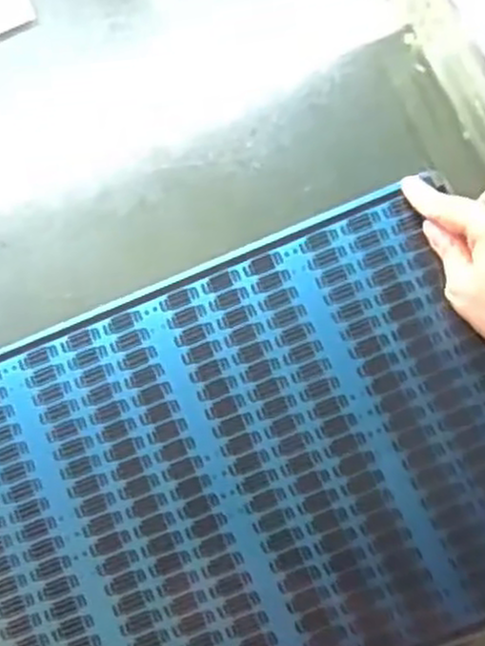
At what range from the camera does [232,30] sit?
0.529m

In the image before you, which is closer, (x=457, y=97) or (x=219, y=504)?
(x=219, y=504)

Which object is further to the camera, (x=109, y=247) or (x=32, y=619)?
(x=109, y=247)

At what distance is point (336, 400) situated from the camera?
0.463 meters

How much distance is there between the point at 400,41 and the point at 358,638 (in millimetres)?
377

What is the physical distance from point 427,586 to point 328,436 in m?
0.098

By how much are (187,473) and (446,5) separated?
0.351 m

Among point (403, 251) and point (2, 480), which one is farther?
point (403, 251)

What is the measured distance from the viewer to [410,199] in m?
0.486

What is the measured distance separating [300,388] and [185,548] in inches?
4.61

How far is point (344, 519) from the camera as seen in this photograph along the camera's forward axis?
447 mm

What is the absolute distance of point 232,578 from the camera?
437 mm

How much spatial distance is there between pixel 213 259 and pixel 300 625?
22.4 cm

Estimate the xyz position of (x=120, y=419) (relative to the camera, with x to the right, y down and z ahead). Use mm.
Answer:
(-74, 59, 453)

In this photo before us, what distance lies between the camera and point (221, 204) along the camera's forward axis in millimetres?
486

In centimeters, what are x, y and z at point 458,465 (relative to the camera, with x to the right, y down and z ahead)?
(12.2, 8.3, 44.8)

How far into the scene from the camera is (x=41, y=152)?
49.5cm

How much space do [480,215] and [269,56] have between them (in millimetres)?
191

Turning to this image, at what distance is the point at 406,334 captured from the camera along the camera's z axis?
47.4 cm

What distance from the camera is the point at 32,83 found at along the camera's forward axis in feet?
1.661

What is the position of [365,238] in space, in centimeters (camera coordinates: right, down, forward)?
(7.4, -5.1, 48.8)
